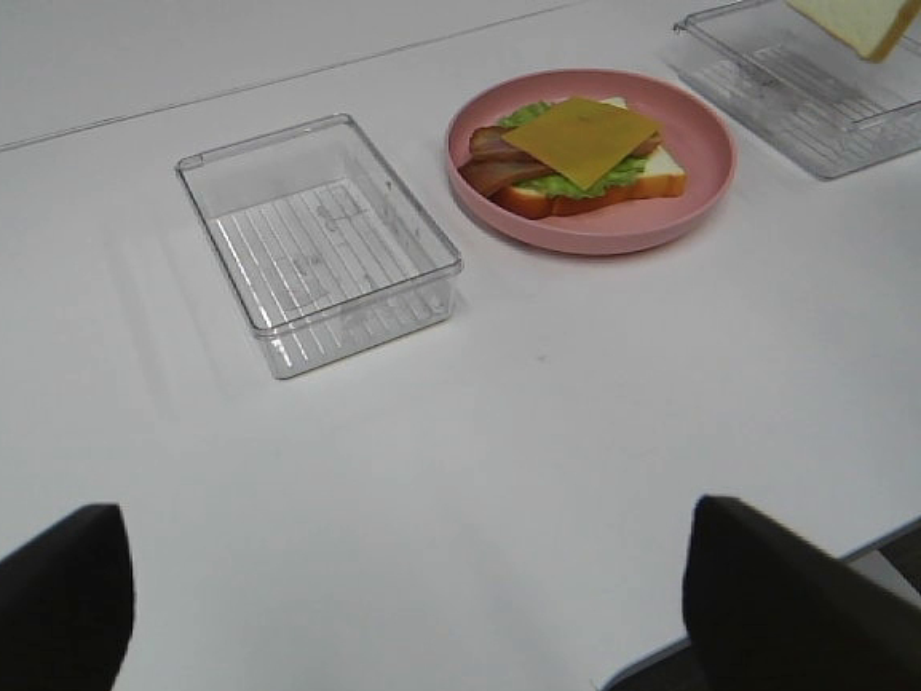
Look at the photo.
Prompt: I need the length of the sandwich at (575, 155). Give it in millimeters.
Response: 147 mm

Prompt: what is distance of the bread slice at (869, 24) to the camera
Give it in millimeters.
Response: 564 mm

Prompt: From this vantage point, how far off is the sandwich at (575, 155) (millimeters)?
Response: 558 mm

